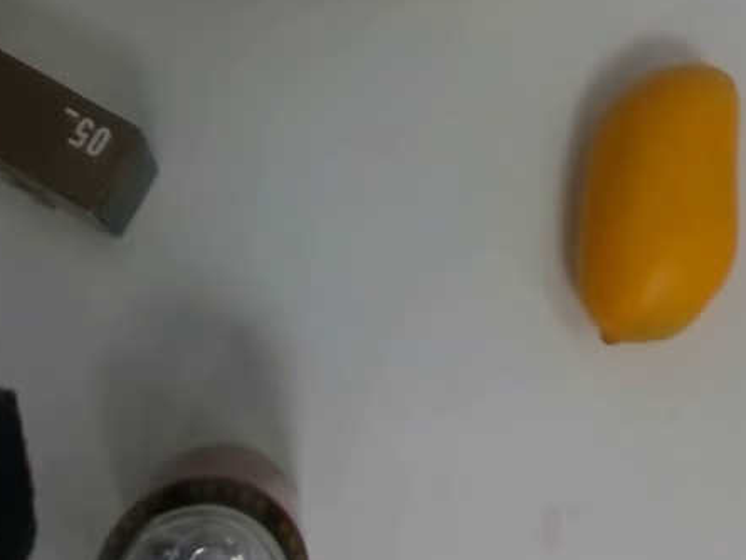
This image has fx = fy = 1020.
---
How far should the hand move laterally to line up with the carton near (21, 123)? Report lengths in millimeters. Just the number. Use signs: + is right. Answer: -137
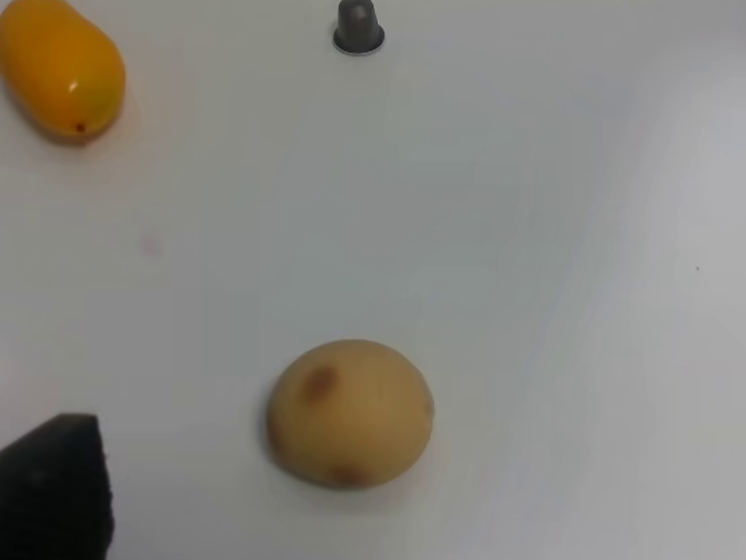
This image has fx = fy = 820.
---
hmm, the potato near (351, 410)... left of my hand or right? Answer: left
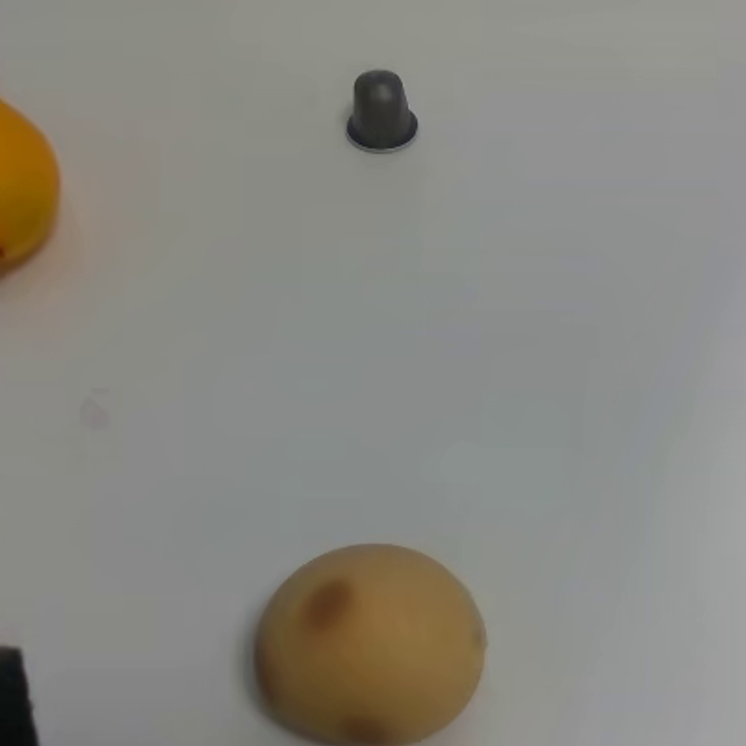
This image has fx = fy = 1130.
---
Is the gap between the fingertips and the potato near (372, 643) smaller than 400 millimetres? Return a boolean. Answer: True
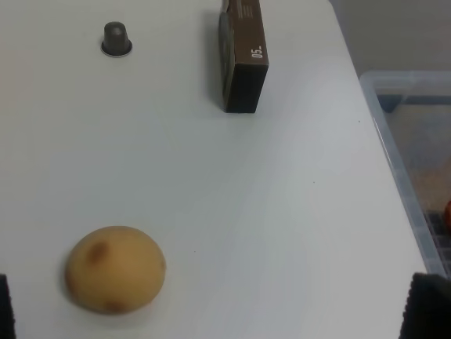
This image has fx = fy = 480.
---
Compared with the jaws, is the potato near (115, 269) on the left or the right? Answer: left
